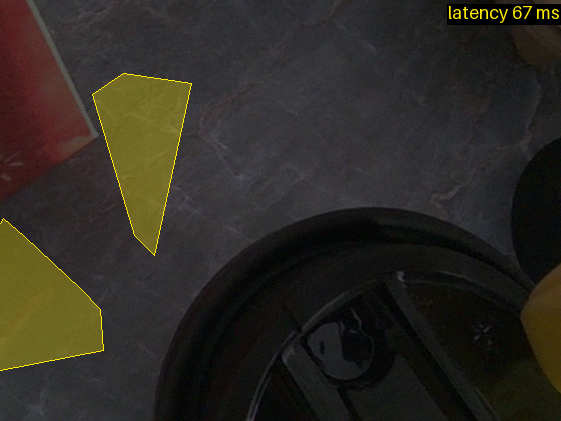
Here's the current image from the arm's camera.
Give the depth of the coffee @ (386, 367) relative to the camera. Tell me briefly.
The coffee @ (386, 367) sits about 4.2 inches away.
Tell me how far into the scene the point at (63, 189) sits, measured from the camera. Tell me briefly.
The depth is 8.7 inches.
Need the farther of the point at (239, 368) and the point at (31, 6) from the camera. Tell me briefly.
My answer is the point at (31, 6).
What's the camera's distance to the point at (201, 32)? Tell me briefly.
About 9.6 inches from the camera.
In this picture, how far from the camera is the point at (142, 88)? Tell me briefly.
Approximately 9.2 inches.
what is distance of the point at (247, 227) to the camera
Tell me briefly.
About 9.0 inches from the camera.
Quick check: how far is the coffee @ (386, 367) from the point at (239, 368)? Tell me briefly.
It's about 1.1 inches.
